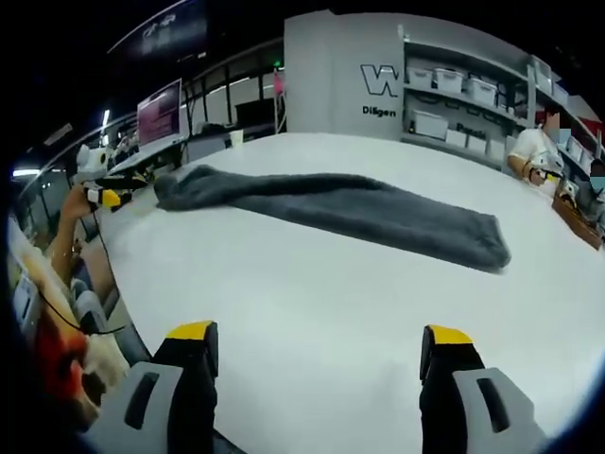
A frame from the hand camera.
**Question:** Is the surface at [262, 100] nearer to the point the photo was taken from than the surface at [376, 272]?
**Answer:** Nope

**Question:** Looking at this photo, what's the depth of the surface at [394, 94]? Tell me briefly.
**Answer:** Its depth is about 76.6 inches.

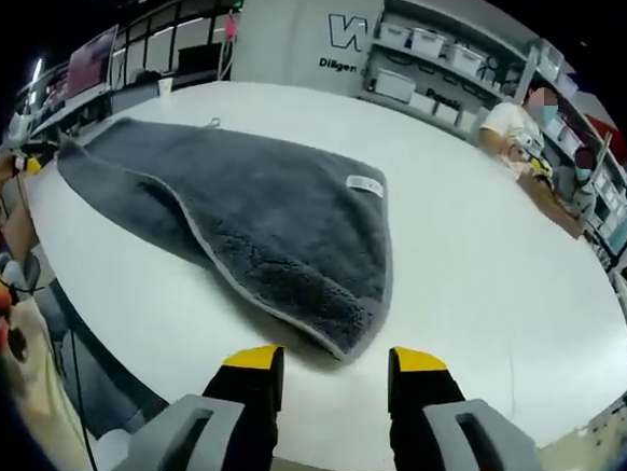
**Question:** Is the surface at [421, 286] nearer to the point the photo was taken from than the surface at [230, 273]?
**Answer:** Nope

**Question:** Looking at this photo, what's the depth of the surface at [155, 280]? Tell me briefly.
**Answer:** Its depth is about 5.9 inches.

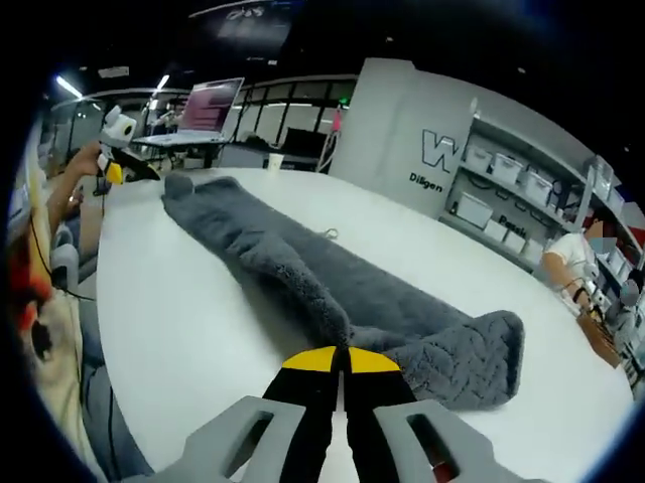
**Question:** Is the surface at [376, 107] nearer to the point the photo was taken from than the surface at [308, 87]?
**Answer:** Yep

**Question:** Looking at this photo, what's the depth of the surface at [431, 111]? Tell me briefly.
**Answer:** Its depth is about 83.5 inches.

